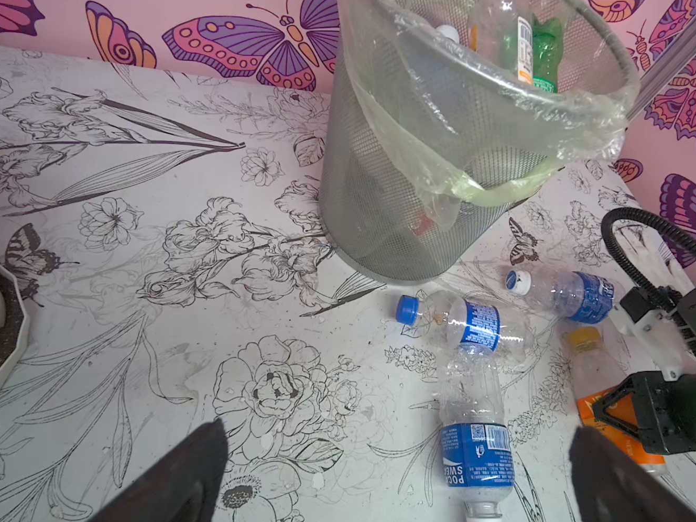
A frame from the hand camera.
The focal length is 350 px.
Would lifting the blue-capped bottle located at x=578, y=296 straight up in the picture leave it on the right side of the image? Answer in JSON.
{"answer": "yes"}
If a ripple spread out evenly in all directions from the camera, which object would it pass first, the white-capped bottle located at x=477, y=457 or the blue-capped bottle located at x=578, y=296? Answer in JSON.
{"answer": "the white-capped bottle"}
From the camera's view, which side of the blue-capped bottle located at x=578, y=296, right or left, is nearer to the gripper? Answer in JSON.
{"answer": "left"}
